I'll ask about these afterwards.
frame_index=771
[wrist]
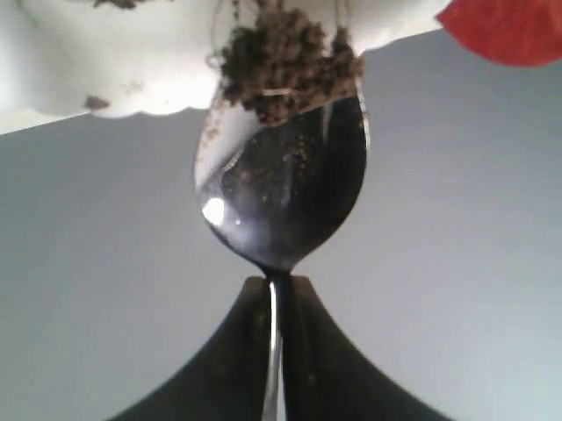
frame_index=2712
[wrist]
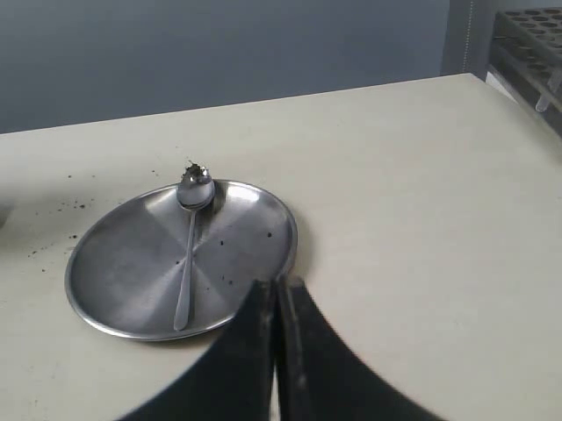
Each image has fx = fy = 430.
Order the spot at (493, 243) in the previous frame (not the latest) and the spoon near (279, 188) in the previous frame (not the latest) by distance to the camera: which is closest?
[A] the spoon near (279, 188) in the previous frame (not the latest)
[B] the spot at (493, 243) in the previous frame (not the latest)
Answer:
[A]
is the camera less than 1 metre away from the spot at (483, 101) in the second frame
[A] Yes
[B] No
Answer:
[A]
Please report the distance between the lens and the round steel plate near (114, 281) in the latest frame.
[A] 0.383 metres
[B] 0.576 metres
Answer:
[A]
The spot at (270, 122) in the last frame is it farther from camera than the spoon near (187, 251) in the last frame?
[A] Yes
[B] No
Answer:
[A]
